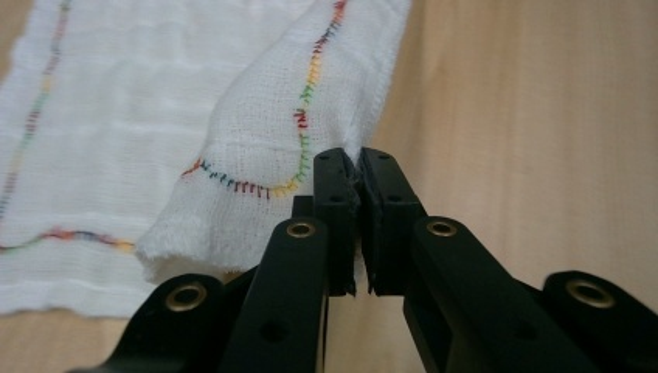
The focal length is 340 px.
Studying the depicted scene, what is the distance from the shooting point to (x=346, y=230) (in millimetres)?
86

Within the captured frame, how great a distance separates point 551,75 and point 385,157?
0.127 m

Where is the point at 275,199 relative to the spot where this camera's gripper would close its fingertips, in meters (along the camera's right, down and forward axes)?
(-0.029, 0.003, 0.011)

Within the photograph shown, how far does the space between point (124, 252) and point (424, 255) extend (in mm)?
140

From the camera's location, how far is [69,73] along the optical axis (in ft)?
0.652

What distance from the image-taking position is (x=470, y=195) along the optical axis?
153 millimetres

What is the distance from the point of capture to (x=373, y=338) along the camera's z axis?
132 mm

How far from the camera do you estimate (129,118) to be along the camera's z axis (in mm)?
182

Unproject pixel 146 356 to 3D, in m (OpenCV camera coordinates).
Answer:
(-0.027, 0.025, 0.049)

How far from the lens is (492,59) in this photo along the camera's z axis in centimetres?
18.2

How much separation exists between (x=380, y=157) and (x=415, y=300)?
0.048m

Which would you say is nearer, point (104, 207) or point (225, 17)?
point (104, 207)

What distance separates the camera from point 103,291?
146mm

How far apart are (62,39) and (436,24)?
231 mm

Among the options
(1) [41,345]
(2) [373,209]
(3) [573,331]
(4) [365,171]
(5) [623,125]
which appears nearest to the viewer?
(3) [573,331]

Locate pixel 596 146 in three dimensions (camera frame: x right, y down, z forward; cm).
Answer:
(12.6, -1.9, 15.8)

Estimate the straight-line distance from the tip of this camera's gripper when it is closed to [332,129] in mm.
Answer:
33

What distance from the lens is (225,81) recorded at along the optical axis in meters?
0.187

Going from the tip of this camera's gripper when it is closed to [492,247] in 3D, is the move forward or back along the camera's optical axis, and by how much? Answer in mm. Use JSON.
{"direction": "forward", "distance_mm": 31}

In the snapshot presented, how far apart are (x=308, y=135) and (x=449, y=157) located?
73 millimetres

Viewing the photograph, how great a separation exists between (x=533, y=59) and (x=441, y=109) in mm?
61

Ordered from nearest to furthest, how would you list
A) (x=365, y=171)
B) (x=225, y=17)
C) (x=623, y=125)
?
(x=365, y=171) < (x=623, y=125) < (x=225, y=17)

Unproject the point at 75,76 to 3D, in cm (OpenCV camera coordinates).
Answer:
(-15.0, -6.5, 19.7)

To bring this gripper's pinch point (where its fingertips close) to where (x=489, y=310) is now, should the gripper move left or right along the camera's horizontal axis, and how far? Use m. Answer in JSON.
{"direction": "right", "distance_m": 0.016}

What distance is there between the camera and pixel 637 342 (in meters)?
0.050

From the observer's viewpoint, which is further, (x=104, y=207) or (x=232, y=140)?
(x=104, y=207)
